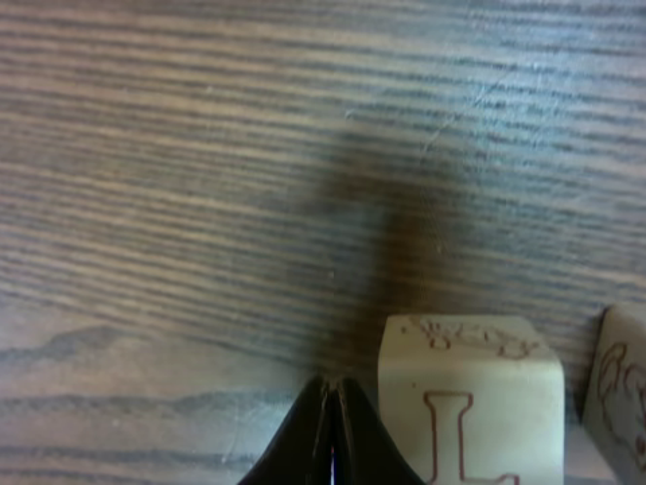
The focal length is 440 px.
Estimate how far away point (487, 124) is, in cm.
9.6
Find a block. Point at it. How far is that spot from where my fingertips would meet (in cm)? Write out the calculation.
Where the fingertips would meet: at (328, 401), depth ≈ 9.5 cm
Block: at (470, 368), depth ≈ 7.9 cm
Forward = object depth - fingertip depth = 7.9 - 9.5 = -1.6 cm
Right of the fingertips ≈ 2.6 cm
Down from the fingertips ≈ -1.2 cm
Straight-line distance = √(forward² + right² + down²) = √((-1.6)² + 2.6² + (-1.2)²) = 3.3 cm
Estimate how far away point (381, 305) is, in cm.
10.5
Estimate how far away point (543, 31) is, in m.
0.09
